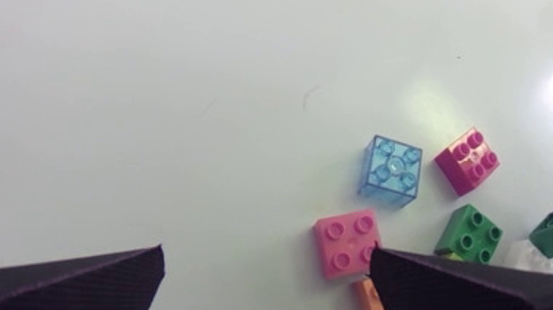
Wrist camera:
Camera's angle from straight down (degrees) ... 22
